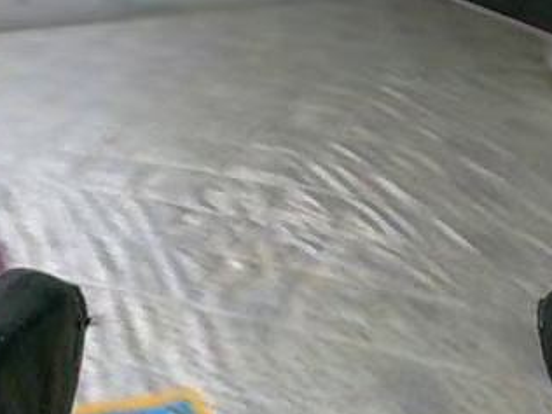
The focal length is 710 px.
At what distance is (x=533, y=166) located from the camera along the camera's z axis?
1.03 meters

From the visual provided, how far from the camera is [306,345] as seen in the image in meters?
0.68

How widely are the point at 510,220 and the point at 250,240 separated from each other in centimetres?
32.5

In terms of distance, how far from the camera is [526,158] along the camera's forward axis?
1.05 meters

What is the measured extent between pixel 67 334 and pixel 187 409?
0.53 meters

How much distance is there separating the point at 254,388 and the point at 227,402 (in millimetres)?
28

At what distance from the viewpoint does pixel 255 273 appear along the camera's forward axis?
30.65 inches

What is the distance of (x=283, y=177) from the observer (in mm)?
973

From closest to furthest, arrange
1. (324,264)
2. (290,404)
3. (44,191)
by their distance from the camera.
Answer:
(290,404) < (324,264) < (44,191)

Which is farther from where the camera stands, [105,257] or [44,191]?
[44,191]

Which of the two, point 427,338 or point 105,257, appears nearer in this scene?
point 427,338

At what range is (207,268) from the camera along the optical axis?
2.569ft

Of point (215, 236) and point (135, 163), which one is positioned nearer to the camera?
point (215, 236)

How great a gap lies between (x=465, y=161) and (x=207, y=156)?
0.37m

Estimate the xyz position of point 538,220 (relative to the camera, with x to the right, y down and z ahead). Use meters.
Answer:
(0.324, 0.019, 0.893)

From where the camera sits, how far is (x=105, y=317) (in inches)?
27.80

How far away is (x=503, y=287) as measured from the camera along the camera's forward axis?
0.77 metres

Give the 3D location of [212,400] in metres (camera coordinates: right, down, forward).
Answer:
(-0.056, 0.169, 0.613)

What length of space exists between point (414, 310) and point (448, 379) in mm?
102

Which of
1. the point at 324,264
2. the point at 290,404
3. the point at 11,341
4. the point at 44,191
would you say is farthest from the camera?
the point at 44,191

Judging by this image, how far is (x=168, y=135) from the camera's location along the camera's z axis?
3.559 feet

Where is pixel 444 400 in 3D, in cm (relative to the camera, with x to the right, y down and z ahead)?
(14.7, 17.0, 61.9)

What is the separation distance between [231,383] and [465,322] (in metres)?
0.25
